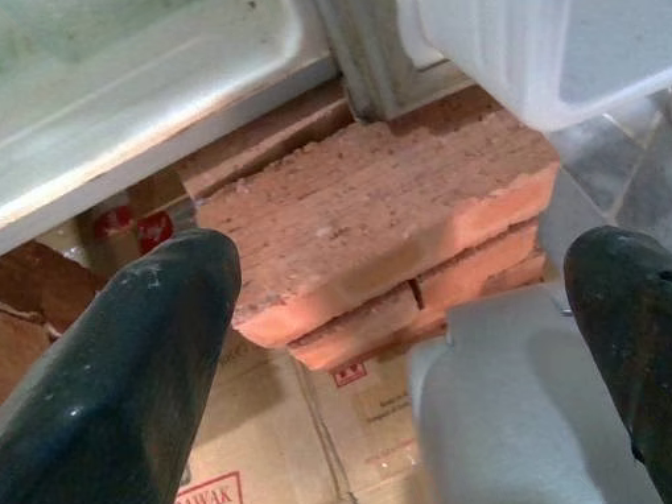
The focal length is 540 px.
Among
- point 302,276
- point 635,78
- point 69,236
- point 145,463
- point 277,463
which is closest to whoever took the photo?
point 145,463

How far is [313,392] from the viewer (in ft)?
1.50

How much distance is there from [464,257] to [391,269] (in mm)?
53

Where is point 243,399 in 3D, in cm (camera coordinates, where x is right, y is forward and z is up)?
(-7.9, 47.3, -12.6)

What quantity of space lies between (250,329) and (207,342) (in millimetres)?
222

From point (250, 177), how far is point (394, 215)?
3.69 inches

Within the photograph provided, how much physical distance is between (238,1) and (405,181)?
145 millimetres

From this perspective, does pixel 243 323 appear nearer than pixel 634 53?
No

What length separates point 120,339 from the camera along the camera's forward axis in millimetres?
64

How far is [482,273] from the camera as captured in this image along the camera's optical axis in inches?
14.15

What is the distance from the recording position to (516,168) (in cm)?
27.8

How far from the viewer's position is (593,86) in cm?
18.0

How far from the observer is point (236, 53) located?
29.9 cm

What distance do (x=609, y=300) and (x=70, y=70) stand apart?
344 millimetres

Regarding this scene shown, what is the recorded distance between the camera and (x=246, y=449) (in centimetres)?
45.7

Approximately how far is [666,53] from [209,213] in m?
0.24

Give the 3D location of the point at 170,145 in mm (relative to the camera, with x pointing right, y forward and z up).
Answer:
(-94, 310, 61)

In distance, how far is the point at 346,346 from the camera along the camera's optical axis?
376 mm

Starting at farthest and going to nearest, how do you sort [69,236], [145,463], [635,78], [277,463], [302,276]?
[69,236], [277,463], [302,276], [635,78], [145,463]

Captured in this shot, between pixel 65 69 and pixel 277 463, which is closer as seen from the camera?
pixel 65 69

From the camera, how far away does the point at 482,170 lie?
0.925 feet

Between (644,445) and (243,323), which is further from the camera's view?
(243,323)

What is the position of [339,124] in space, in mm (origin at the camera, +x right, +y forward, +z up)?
(2, 329, 79)
